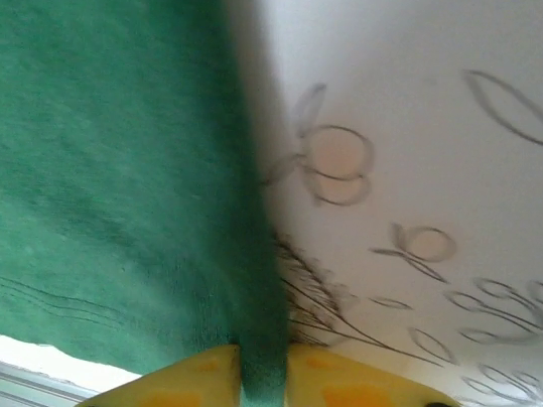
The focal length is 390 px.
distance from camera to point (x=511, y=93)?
4.5 cm
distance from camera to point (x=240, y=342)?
8.3 cm
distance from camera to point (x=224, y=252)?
7.2 cm
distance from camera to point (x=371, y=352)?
8.3 cm
